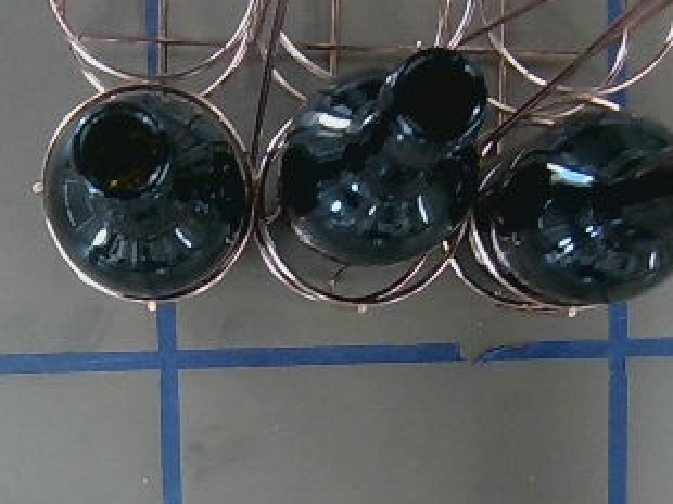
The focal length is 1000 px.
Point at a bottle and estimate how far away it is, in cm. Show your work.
Location: (595, 213)
Edge pixels: (577, 118), (672, 273)
Apparent size = √((672 − 577)² + (273 − 118)²) = 182 px
Physical size ≈ 6.6 cm
Depth = focal length × physical size ÷ apparent size = 1000 × 6.6 ÷ 182 = 36.3 cm
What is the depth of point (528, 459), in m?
0.534
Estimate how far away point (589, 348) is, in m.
0.531
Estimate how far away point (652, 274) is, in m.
0.364
